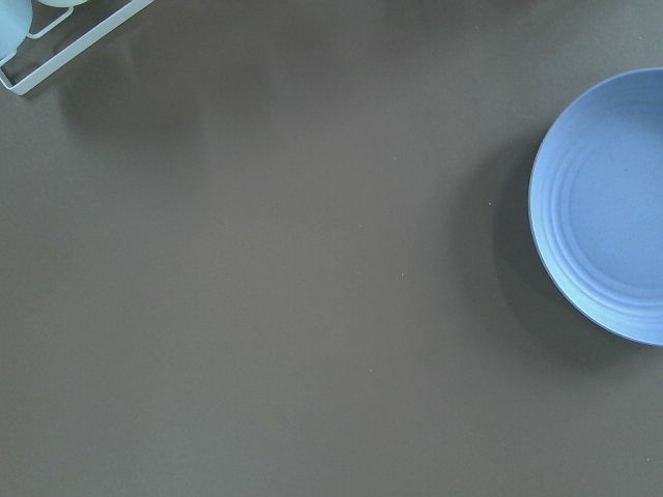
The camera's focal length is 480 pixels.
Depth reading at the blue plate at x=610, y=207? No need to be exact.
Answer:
~41cm
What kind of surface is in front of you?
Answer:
A plain grey-brown surface
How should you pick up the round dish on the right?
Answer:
Grip it gently by the rim and keep it level as you lift.
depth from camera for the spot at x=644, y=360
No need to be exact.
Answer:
~40cm
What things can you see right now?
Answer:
I can see a round blue dish at the right and part of a white rack-like frame with pale rounded items in the top left corner.
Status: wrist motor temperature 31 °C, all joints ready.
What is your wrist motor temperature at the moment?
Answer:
My wrist motor temperature is 31 °C.
